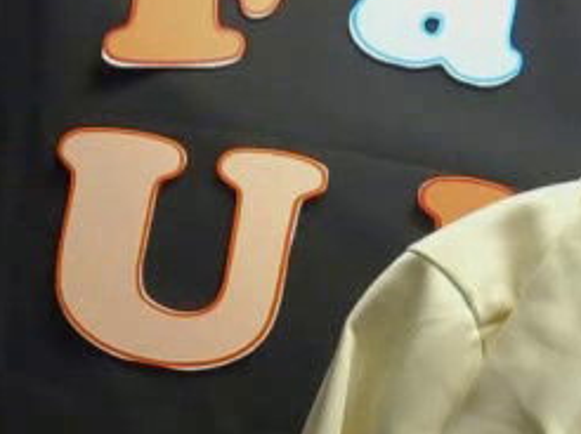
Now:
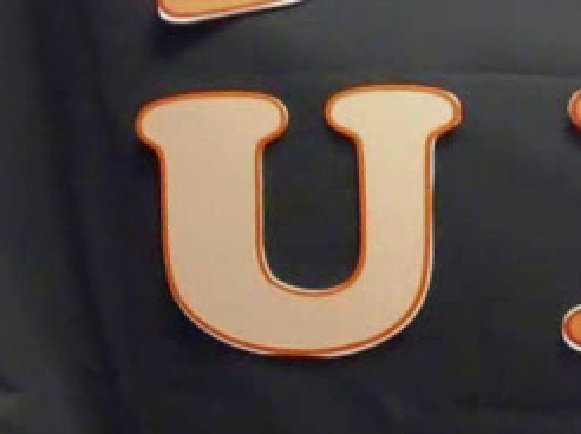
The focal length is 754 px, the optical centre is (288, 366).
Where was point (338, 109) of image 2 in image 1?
[229, 163]
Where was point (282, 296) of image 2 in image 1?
[149, 311]
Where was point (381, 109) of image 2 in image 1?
[264, 169]
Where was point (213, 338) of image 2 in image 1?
[83, 338]
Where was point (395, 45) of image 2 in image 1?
[289, 117]
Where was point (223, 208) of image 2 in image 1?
[115, 229]
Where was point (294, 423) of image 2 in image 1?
[134, 422]
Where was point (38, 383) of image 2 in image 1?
out of view
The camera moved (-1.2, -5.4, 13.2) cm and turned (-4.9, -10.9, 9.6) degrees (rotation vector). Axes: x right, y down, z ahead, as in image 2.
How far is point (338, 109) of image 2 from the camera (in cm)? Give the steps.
Same point in image 1: (229, 163)
Lens distortion: too large to triangulate
Depth ~ 70.4 cm
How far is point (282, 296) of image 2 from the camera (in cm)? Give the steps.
Same point in image 1: (149, 311)
Lens distortion: too large to triangulate
Depth ~ 76.9 cm
